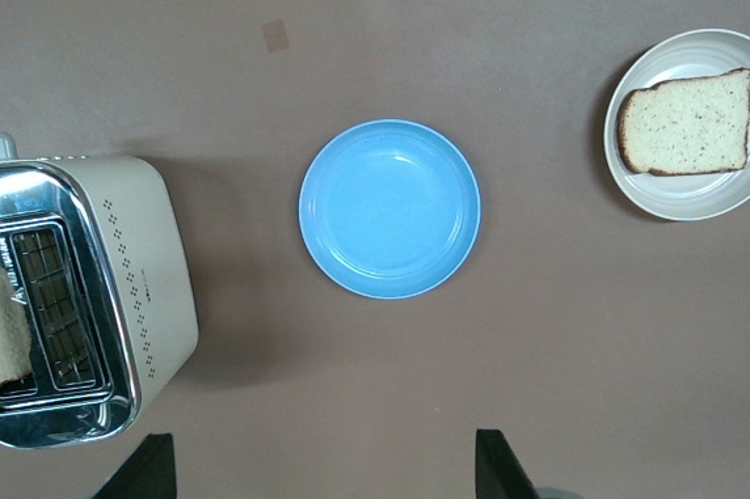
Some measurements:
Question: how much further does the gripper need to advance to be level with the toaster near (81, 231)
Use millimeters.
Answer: approximately 248 mm

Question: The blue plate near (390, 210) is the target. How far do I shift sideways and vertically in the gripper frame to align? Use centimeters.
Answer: 4.3 cm to the right, 7.0 cm up

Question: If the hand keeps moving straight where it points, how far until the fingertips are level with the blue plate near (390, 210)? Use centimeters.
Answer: approximately 41.8 cm

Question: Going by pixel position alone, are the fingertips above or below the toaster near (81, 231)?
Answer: below

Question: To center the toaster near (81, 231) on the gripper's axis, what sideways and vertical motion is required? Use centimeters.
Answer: 21.5 cm to the left, 5.5 cm up

